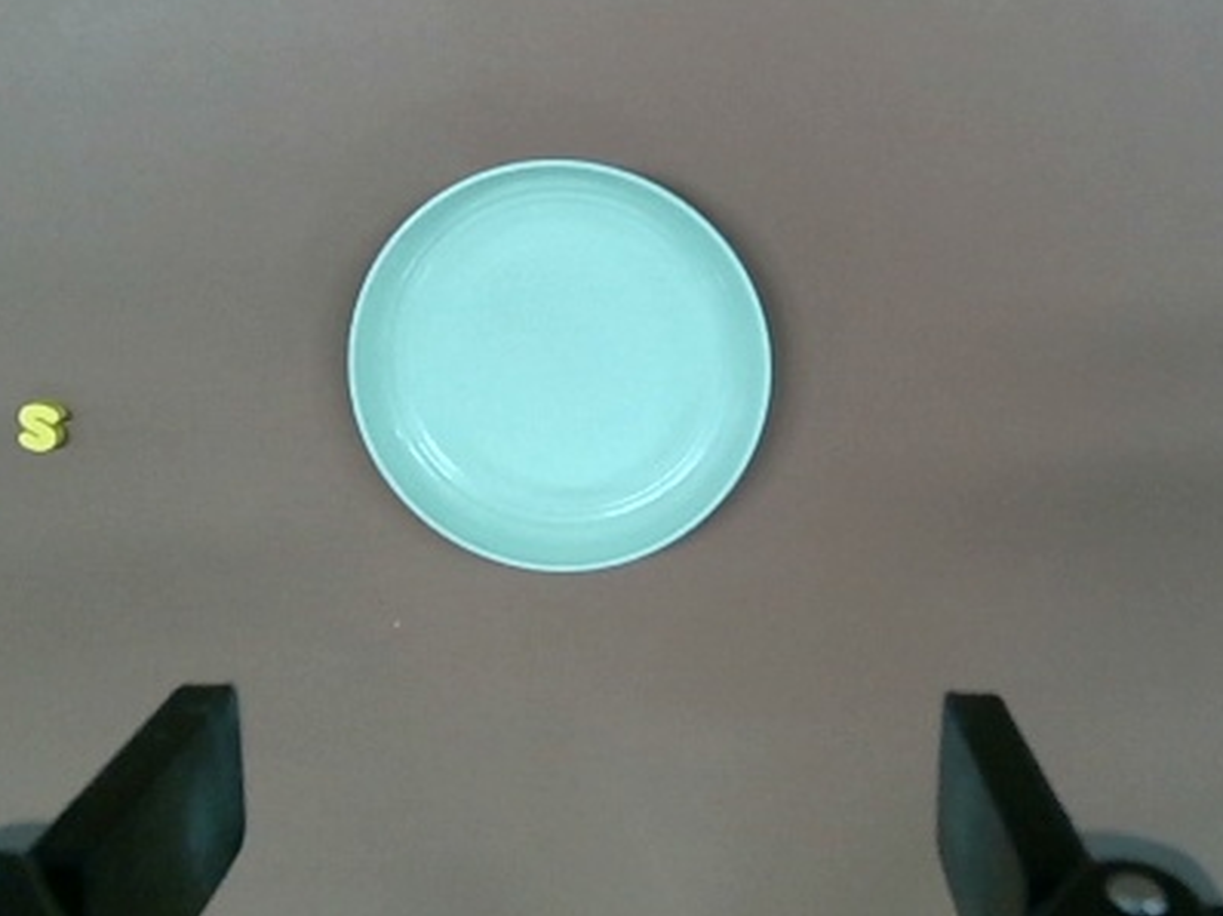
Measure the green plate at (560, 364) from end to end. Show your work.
Physical size ≈ 20.0 cm
Edges: (348, 367), (772, 367)
Size in pixels = 772 - 348 = 424 px
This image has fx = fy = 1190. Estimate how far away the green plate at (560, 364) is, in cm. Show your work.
Depth = focal length * physical size / size in pixels = 1190 * 20.0 / 424 = 56.1 cm
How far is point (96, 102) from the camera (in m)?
0.568
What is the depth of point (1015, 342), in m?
0.576
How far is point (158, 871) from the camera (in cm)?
12.6
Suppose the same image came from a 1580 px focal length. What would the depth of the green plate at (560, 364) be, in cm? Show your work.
Depth = focal length * physical size / size in pixels = 1580 * 20.0 / 424 = 74.5 cm
